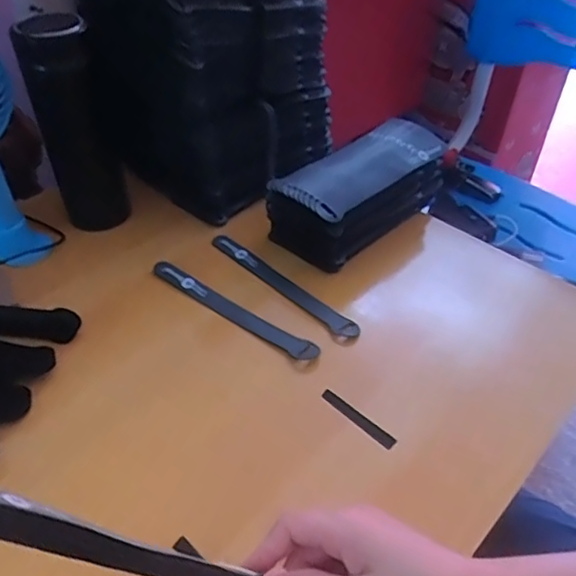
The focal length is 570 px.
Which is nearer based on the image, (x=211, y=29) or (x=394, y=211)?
(x=211, y=29)

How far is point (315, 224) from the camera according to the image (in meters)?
0.554

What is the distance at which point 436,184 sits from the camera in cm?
69.9

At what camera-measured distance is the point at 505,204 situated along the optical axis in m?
0.882

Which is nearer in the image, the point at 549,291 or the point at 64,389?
the point at 64,389

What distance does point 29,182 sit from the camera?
73.6 cm

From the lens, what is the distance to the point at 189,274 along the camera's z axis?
1.929 feet

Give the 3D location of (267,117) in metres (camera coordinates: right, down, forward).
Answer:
(-0.024, -0.197, 0.659)

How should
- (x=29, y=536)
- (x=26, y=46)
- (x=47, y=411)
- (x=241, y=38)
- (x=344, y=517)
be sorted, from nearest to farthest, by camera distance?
(x=29, y=536) < (x=344, y=517) < (x=47, y=411) < (x=26, y=46) < (x=241, y=38)

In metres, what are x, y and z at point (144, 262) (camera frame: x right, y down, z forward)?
(-0.154, -0.027, 0.608)

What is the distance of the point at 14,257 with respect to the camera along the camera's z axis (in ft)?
2.036

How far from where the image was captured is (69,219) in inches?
26.38

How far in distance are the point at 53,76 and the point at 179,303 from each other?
0.257 m

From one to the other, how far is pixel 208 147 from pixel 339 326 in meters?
0.244

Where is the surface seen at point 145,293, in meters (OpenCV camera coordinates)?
(-0.145, 0.006, 0.579)

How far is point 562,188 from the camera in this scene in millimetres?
2522

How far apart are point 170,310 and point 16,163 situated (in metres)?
0.334

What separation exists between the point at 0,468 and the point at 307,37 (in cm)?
57.5

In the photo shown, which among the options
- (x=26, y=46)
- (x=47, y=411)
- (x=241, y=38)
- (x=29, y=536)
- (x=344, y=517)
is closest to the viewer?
(x=29, y=536)

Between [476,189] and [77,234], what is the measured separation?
23.75 inches

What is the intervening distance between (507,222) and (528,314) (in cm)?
26.5

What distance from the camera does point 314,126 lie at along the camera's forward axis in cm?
72.2

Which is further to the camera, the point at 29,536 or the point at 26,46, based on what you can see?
the point at 26,46
